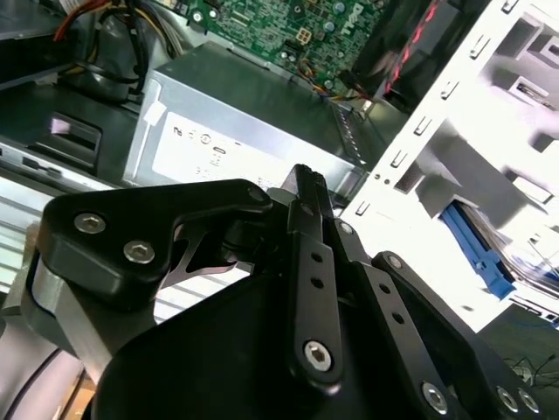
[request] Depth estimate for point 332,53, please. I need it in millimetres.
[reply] I'd say 309 millimetres.
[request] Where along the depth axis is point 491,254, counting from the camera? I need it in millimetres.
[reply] I'd estimate 291 millimetres.
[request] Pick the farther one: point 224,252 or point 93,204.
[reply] That would be point 224,252.
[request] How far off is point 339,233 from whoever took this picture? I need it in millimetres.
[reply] The depth is 119 millimetres.
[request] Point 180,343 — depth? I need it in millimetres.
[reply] Point 180,343 sits about 63 millimetres away.
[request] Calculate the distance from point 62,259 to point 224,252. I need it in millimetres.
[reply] ~48 millimetres
